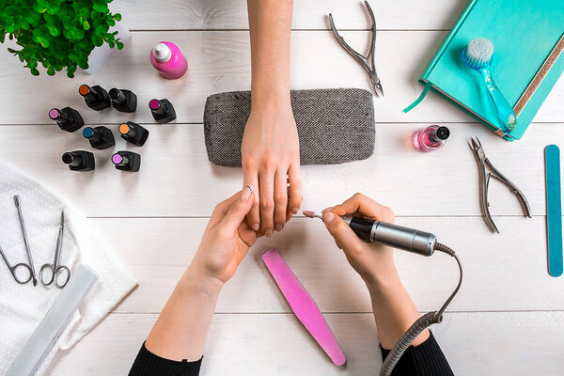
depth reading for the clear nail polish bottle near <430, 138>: 61.0cm
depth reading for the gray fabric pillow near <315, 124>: 62.6cm
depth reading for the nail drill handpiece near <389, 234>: 50.8cm
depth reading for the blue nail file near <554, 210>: 64.2cm
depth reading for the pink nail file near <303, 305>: 61.6cm
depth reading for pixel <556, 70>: 63.3cm
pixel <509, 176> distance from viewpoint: 64.7cm
